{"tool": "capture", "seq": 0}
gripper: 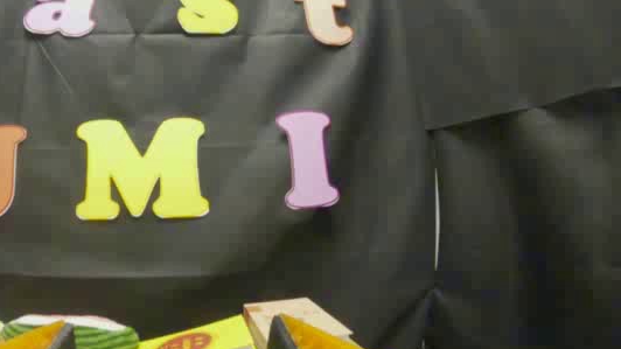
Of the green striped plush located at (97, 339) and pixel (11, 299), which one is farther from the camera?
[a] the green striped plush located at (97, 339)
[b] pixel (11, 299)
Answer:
b
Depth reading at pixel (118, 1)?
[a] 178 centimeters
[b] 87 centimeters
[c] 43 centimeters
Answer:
b
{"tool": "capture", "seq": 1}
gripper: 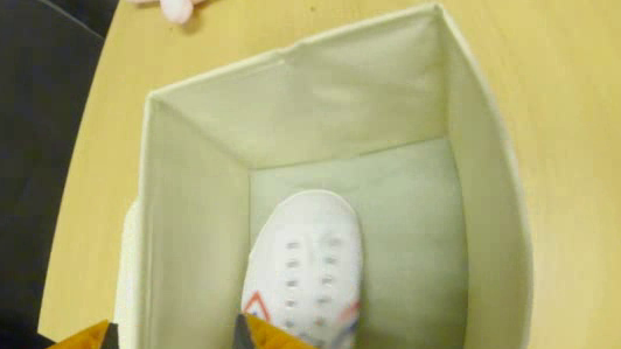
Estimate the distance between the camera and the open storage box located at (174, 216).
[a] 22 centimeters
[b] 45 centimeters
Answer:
a
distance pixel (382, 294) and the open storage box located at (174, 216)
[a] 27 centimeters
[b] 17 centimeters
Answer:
b
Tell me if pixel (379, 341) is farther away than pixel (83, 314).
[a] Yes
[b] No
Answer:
b
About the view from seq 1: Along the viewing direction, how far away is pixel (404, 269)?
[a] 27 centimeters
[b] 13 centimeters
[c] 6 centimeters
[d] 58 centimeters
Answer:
a
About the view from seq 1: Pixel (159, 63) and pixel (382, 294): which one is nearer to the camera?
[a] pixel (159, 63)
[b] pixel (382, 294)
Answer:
b
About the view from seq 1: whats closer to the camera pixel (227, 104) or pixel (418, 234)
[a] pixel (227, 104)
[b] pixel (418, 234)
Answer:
a
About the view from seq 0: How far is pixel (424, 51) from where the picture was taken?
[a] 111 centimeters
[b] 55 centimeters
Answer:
a
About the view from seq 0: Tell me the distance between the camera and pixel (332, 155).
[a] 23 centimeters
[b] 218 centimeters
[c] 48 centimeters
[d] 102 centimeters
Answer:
d
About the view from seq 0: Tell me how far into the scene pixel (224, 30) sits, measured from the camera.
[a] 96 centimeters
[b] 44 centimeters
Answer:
a
